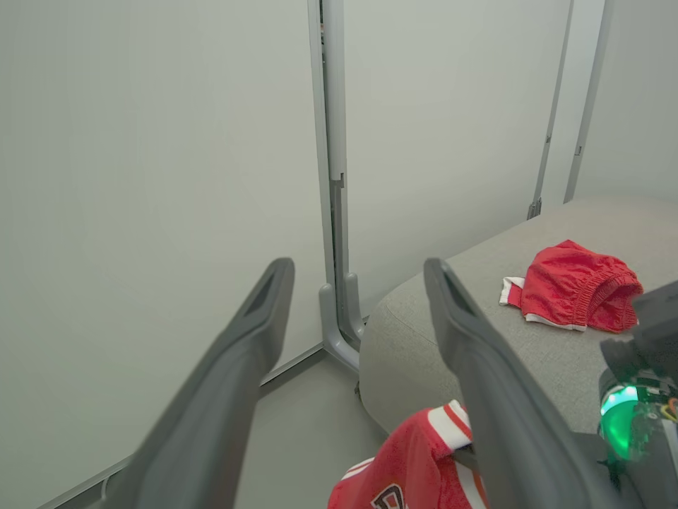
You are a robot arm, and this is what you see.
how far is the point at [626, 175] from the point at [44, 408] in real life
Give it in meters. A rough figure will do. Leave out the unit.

1.59

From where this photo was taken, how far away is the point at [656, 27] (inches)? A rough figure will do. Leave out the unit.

34

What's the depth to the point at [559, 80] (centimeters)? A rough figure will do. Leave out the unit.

114

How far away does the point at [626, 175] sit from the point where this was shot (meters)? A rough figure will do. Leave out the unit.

1.06

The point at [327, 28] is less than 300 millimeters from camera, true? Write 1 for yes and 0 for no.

0

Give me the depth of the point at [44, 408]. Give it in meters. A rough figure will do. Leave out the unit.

0.55

